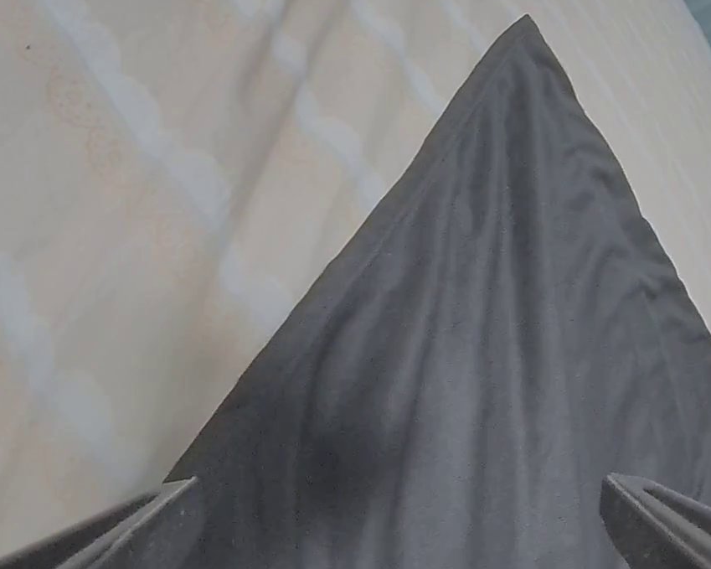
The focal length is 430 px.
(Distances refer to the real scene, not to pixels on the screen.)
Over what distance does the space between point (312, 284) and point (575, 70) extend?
1.070 ft

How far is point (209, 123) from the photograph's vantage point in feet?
0.55

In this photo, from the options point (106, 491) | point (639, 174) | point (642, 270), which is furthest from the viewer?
point (639, 174)

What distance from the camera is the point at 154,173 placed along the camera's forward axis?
154mm

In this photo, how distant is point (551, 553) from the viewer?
0.21 metres

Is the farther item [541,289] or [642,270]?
[642,270]

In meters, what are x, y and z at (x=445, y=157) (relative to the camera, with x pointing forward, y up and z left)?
(0.218, 0.066, -0.046)

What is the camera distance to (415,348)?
0.19 m

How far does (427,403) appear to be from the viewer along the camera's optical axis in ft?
0.61

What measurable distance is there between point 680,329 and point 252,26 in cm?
40.6

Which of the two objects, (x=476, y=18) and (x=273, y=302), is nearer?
(x=273, y=302)

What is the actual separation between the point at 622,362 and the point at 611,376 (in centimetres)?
1.8

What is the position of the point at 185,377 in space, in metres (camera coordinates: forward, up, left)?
(0.147, -0.032, 0.060)

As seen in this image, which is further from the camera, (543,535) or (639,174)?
(639,174)

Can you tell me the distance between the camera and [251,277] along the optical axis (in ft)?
0.55

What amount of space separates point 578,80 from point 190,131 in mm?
333

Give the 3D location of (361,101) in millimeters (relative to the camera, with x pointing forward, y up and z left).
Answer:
(208, 91, -2)

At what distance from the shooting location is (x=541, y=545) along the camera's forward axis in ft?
0.67

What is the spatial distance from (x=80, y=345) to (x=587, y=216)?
0.29 metres

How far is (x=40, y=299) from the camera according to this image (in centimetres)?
12.9

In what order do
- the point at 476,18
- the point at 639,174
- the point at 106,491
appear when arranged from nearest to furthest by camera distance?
1. the point at 106,491
2. the point at 476,18
3. the point at 639,174

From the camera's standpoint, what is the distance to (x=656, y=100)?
437mm

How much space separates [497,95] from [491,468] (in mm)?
217
